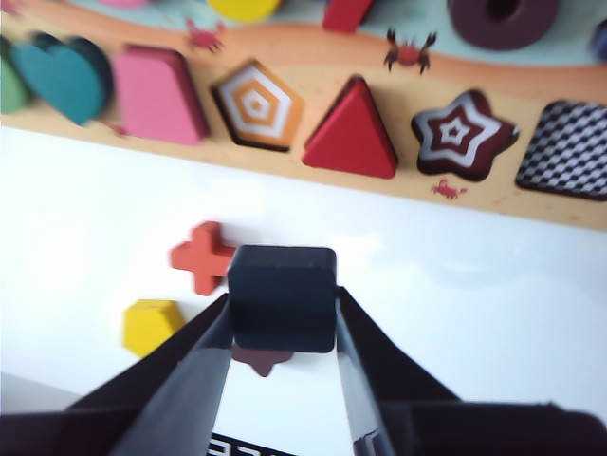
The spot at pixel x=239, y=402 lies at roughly 242 mm from the camera.
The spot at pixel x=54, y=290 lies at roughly 246 mm from the camera.
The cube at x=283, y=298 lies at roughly 119 mm from the camera.
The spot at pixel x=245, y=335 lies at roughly 126 mm from the camera.
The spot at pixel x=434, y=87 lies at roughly 145 mm from the camera.
